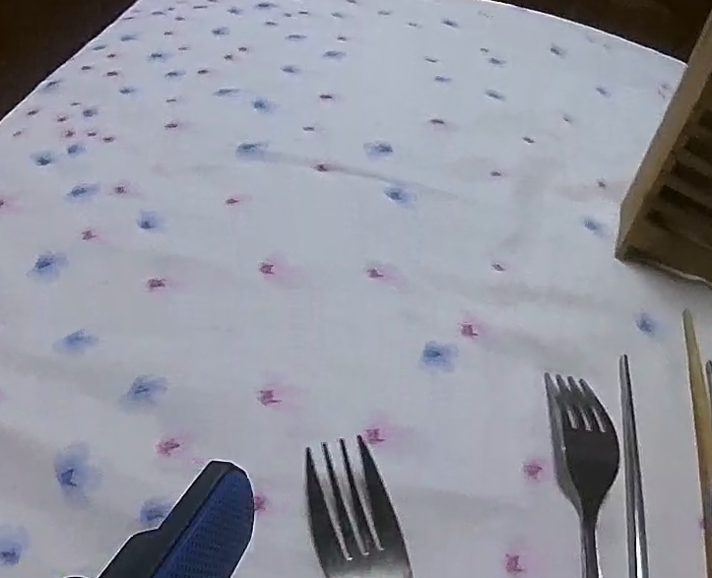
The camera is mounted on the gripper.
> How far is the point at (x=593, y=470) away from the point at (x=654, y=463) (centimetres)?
3.3 centimetres.
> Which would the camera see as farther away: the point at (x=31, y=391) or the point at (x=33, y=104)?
The point at (x=33, y=104).
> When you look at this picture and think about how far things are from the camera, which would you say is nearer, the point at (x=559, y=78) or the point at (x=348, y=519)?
The point at (x=348, y=519).
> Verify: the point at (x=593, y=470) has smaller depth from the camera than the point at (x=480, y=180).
Yep.
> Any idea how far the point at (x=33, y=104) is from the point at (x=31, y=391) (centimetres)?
21.4 centimetres.
